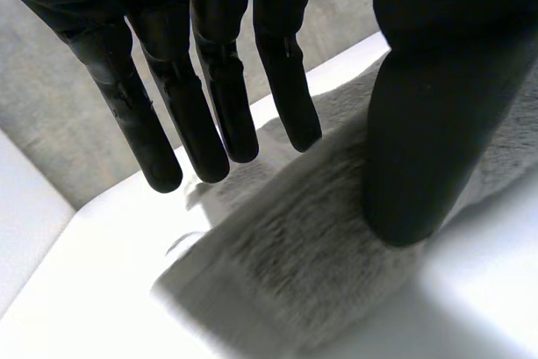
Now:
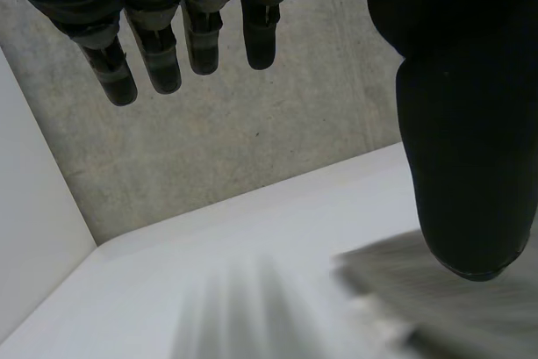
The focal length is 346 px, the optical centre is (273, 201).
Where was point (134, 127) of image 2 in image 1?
[78, 83]
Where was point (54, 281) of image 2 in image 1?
[41, 250]
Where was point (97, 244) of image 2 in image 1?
[76, 209]
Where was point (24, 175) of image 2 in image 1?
out of view
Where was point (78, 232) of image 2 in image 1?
[52, 201]
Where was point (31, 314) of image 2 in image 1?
[26, 283]
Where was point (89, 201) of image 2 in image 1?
[55, 169]
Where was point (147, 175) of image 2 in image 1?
[105, 131]
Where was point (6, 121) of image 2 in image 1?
out of view
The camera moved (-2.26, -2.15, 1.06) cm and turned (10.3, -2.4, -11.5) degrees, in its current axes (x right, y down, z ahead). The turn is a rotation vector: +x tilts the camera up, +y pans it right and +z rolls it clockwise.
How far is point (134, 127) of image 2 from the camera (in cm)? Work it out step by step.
In image 1: (78, 83)
Lens distortion: small
Corrected for the turn = (78, 83) rotated by (-10.3, 2.4, 11.5) degrees = (125, 118)
Parallax in x = 125 − 134 = -9 px, too small to triangulate
Estimated depth ≈ 61.9 cm
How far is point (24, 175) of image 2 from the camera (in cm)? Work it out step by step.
In image 1: out of view, so can't triangulate
Estimated depth ≈ 50.8 cm
